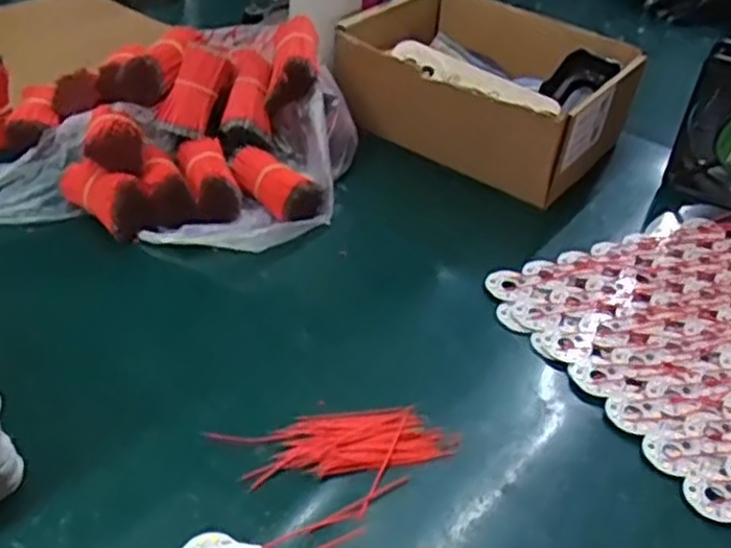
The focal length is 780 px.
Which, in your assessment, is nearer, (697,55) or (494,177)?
(494,177)

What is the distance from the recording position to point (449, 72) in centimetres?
65.9

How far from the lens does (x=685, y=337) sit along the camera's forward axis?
49.2 cm

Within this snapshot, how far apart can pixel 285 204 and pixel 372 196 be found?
0.097 m

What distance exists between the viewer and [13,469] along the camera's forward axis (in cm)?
36.1

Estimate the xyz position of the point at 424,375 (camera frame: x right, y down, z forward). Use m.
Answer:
(0.035, 0.060, 0.461)

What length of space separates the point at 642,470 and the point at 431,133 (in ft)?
1.061

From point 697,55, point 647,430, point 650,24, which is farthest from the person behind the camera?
point 650,24

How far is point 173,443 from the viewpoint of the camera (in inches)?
15.74

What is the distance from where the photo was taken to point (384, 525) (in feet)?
1.216

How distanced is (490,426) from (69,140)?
14.52 inches

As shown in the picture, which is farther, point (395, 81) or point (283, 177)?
point (395, 81)

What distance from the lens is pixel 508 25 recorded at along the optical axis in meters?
0.720

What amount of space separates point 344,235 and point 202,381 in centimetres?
17.4

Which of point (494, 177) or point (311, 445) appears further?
point (494, 177)

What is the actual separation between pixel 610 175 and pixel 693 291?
16.3 cm

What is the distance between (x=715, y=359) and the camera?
1.570ft

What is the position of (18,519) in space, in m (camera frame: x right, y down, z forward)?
(-0.158, 0.112, 0.359)

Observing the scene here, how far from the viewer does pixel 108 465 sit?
0.387 meters

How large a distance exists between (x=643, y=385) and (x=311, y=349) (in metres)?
0.198

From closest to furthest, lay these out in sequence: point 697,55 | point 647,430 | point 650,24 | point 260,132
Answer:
point 647,430 → point 260,132 → point 697,55 → point 650,24

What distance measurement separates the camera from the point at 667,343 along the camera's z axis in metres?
0.486

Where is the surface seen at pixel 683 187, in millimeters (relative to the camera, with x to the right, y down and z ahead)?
(259, -71, 635)
